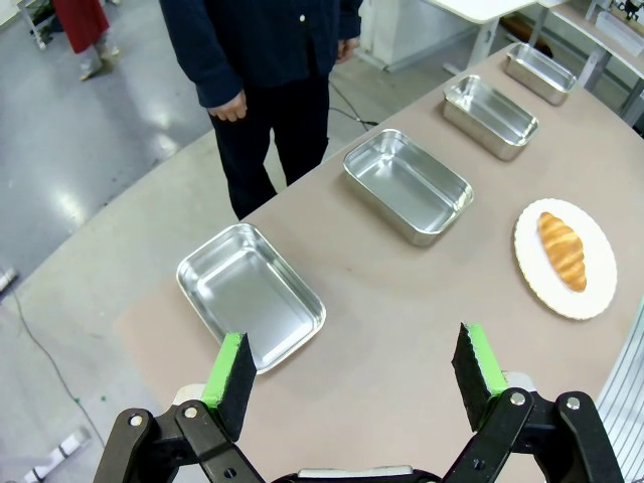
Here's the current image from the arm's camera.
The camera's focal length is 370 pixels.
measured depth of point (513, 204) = 57.3 centimetres.
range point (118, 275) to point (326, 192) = 132.5 centimetres.
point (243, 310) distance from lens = 48.3 centimetres.
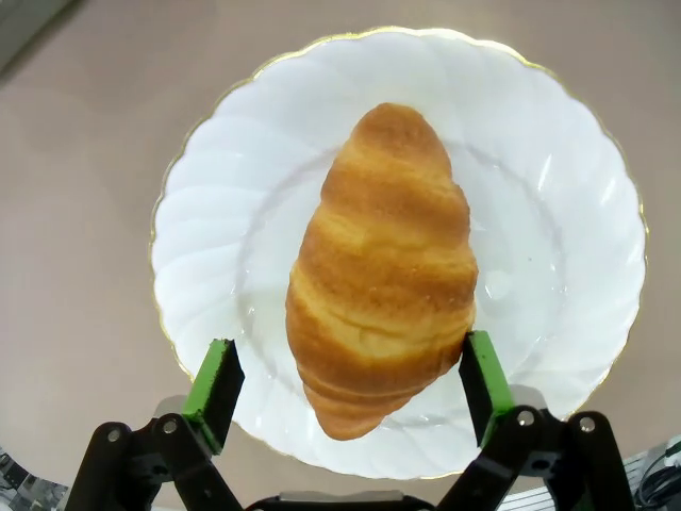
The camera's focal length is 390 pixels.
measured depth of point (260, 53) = 12.8 centimetres.
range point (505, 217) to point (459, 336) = 4.8 centimetres.
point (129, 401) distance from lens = 22.4 centimetres.
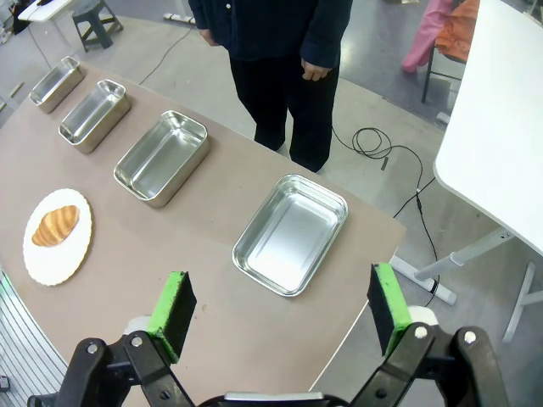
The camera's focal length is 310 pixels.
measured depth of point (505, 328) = 116.5 centimetres.
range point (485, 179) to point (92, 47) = 312.3 centimetres.
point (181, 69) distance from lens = 198.9 centimetres.
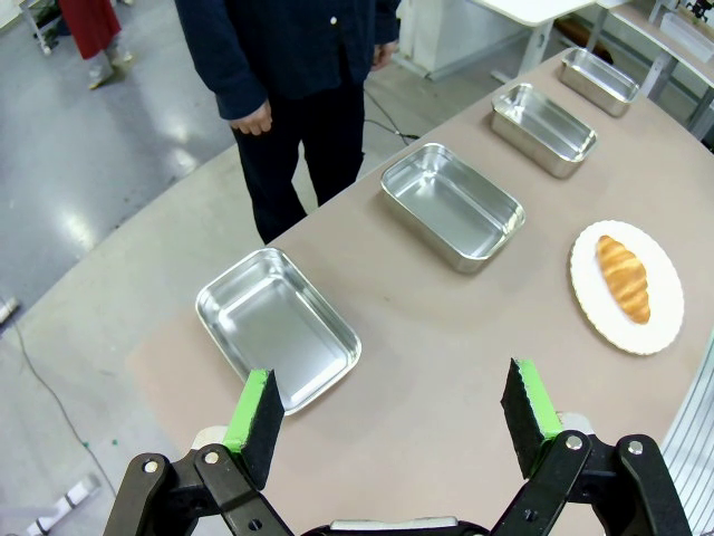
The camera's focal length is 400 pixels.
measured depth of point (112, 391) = 131.5 centimetres.
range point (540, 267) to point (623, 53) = 347.9 centimetres.
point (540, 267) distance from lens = 54.0 centimetres.
